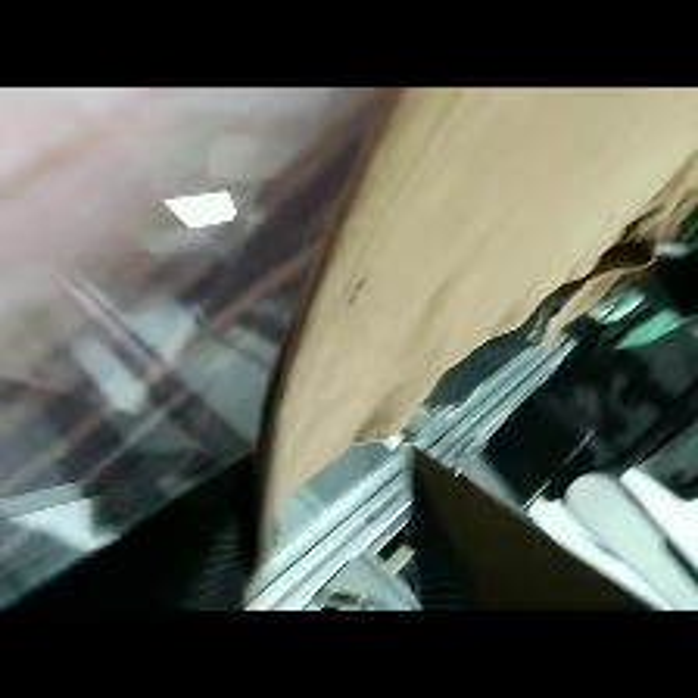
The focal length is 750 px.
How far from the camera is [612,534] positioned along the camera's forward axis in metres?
0.746

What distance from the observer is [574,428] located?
73.2 cm

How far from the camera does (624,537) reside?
74.3 centimetres

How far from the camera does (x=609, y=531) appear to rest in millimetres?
748

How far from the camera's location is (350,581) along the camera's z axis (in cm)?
48.9

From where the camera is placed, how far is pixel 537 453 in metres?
0.736

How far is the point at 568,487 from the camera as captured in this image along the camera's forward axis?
0.761 metres
